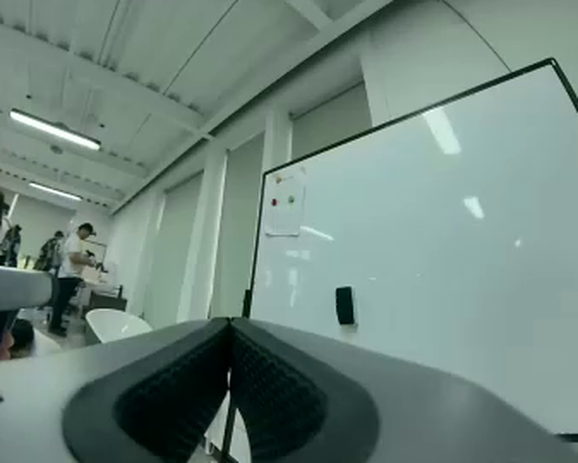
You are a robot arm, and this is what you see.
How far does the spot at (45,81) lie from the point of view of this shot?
About 167.9 cm.
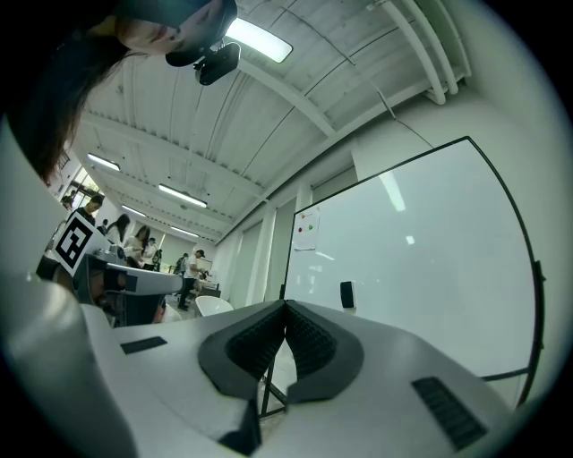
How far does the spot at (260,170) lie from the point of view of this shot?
About 219.1 cm.
